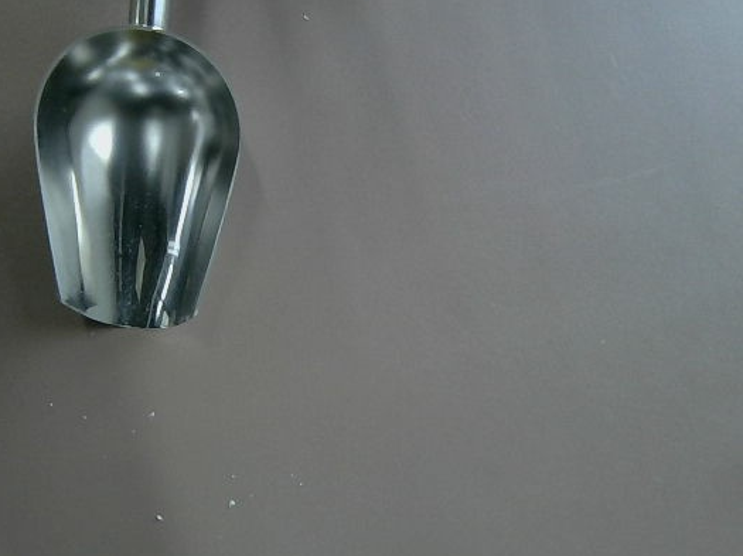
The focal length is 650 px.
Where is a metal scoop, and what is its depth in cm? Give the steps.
Location: (136, 118)
Edge pixels: (36, 135), (238, 135)
Size in the image = 238 − 36 = 202 px
True size ≈ 9.4 cm
Depth = focal length × true size / size in the image = 650 × 9.4 / 202 = 30.2 cm
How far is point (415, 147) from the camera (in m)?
0.353
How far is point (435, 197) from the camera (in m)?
0.354
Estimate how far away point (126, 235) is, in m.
0.326
